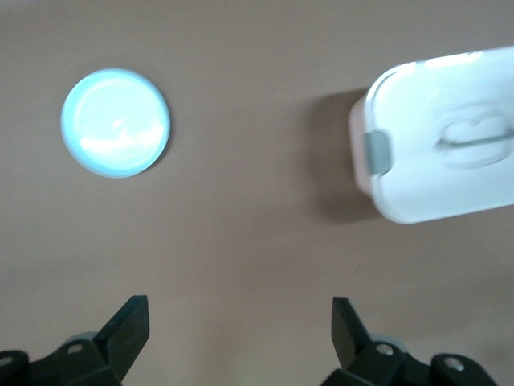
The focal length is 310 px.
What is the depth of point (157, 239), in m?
0.612
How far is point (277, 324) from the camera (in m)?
0.661
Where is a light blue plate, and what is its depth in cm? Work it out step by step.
Location: (115, 117)
Opposite edges: (76, 84), (154, 161)
Span in the image = √((154 − 76)² + (161 − 84)²) = 110 px
Physical span ≈ 18.6 cm
Distance from the camera = focal length × physical span / span in the image = 310 × 18.6 / 110 = 52.4 cm
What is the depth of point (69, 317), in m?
0.622
